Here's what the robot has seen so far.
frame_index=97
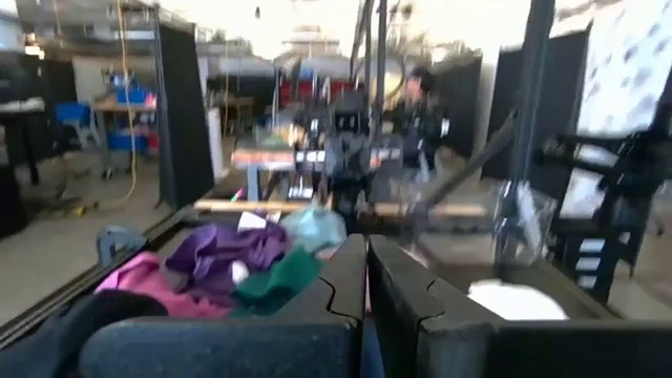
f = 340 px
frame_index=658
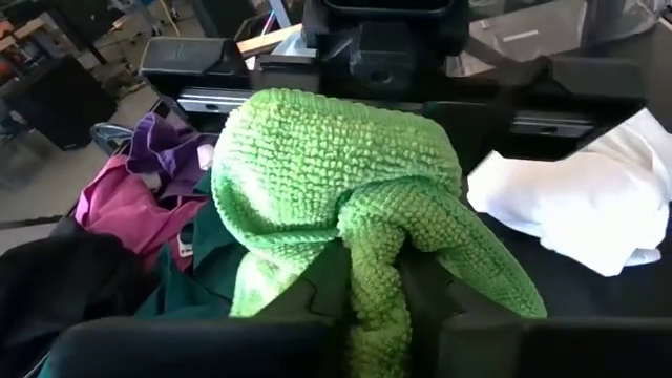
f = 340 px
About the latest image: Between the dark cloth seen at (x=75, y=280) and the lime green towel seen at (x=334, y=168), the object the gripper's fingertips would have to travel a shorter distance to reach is the lime green towel.
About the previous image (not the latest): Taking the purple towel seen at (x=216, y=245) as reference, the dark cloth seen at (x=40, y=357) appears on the left side in the photo.
